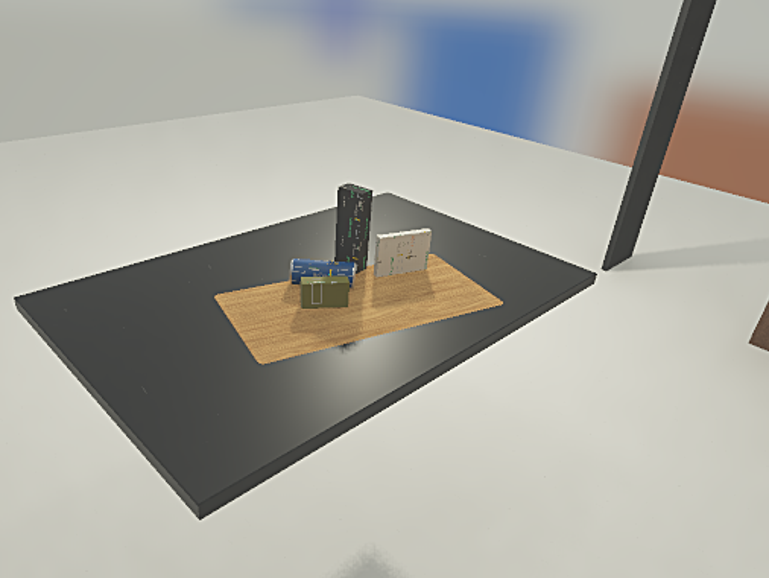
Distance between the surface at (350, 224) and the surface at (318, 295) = 19.8 cm
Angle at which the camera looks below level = 28 deg
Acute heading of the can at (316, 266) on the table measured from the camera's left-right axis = 1 deg
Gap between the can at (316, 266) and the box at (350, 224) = 3.4 cm
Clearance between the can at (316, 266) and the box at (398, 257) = 5.2 cm
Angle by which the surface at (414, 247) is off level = 90 deg
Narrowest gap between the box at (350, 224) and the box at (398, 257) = 2.7 cm
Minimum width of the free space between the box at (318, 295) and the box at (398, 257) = 12.4 cm
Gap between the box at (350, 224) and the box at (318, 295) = 12.1 cm
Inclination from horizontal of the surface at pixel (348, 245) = 90 deg
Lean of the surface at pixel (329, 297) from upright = 0 deg
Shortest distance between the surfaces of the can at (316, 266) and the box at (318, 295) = 3.3 cm
